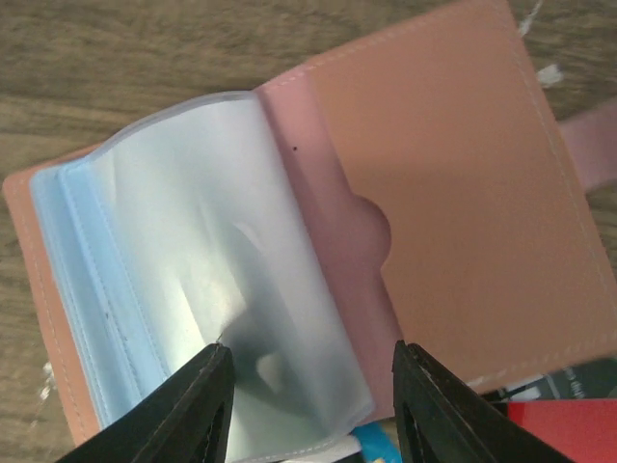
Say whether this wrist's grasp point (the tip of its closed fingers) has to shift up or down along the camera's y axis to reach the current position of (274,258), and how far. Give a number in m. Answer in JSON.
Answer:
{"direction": "up", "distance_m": 0.027}

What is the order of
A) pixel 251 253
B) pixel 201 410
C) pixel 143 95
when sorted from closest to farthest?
pixel 201 410, pixel 251 253, pixel 143 95

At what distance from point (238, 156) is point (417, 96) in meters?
0.06

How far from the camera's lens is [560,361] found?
0.10m

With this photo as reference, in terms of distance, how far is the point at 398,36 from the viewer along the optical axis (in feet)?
0.39

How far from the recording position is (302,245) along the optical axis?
0.10 m

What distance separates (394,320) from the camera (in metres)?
0.11

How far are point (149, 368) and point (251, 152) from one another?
6.6cm

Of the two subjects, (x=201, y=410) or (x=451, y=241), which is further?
(x=451, y=241)

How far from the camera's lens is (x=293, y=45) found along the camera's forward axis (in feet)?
0.40

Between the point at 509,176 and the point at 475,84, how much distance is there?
3.0 centimetres

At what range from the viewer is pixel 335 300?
110mm

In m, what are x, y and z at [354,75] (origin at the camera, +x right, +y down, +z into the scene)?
(0.015, -0.048, 0.116)

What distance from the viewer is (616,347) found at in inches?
4.11

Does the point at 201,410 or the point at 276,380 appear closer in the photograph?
the point at 201,410

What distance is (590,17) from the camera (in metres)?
0.12

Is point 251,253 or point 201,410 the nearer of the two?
point 201,410

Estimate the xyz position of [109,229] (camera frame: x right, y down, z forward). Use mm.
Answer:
(-56, -1, 107)

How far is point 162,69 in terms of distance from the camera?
0.12m

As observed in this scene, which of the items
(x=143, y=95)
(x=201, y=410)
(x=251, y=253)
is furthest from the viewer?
(x=143, y=95)

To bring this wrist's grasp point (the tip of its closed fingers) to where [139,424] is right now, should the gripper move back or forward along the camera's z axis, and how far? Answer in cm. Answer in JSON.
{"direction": "back", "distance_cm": 3.8}

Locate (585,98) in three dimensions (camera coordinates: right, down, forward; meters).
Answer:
(0.086, -0.041, 0.115)

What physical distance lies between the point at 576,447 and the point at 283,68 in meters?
0.14

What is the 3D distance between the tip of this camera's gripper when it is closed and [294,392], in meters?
0.01

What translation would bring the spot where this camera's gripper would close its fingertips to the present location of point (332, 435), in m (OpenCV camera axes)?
(0.005, 0.021, 0.006)

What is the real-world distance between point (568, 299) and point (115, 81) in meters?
0.15

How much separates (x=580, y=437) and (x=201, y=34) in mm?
168
